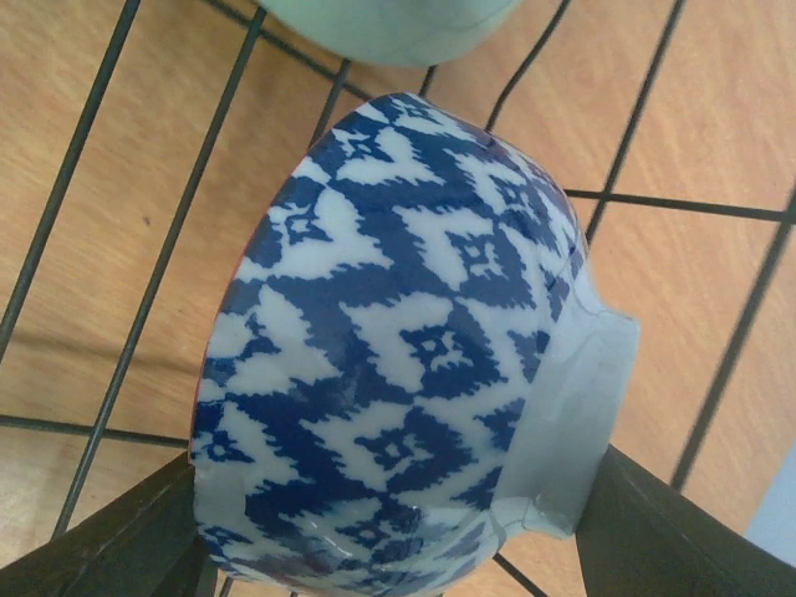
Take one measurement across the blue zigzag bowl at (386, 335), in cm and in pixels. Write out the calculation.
Real size ≈ 6.6 cm
Edge pixels: (223, 304), (612, 430)
Apparent size = √((612 - 223)² + (430 - 304)²) = 409 px
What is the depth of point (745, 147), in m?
0.31
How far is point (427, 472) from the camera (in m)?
0.07
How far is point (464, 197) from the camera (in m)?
0.08
